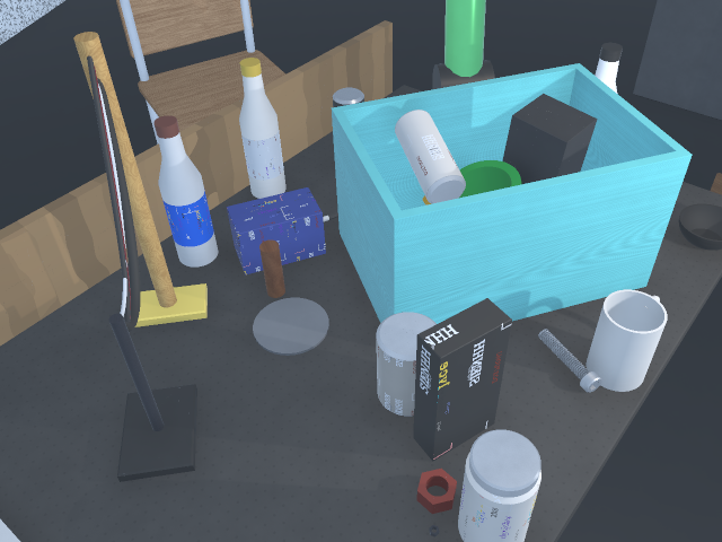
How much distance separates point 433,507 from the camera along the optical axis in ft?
2.367

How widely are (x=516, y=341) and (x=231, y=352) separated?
1.234ft

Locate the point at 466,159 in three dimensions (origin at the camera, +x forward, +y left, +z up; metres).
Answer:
(1.048, -0.161, 0.170)

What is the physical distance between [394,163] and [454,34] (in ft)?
0.955

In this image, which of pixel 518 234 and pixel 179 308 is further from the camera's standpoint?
pixel 179 308

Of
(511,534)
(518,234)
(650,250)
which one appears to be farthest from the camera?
(650,250)

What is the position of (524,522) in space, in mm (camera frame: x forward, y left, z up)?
(650, -155, -238)

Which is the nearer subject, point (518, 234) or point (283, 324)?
point (518, 234)

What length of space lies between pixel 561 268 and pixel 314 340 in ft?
1.107

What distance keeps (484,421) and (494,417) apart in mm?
16

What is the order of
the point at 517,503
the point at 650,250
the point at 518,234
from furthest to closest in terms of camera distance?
the point at 650,250 → the point at 518,234 → the point at 517,503

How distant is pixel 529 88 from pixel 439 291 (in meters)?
0.359

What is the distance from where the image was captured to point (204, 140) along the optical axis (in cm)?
111.7

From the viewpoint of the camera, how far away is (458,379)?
0.700 metres

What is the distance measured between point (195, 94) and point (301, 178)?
1.128 metres

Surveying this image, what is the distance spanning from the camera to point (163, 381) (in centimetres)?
87.5

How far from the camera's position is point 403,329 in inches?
30.69

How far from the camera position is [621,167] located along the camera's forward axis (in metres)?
0.811

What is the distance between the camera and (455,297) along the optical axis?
0.865 metres

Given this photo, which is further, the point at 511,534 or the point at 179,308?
the point at 179,308

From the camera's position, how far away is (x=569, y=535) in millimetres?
1544

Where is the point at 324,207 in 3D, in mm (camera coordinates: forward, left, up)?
(1135, 61, 105)

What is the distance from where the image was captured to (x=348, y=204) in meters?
0.972
